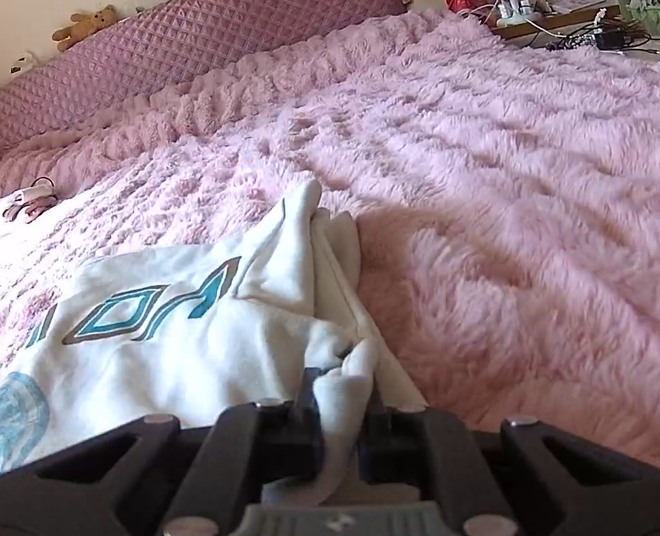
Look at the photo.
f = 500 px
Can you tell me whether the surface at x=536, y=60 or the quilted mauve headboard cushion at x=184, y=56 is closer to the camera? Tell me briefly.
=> The surface at x=536, y=60 is nearer the lens.
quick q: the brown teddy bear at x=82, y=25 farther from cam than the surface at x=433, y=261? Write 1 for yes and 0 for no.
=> 1
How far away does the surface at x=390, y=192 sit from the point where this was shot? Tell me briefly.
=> Its depth is about 41.0 centimeters.
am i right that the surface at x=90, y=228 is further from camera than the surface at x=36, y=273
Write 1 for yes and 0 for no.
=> 1
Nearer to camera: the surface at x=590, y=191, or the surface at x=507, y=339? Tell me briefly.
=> That would be the surface at x=507, y=339.
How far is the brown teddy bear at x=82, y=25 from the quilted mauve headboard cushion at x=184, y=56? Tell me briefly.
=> They're about 58.2 centimeters apart.
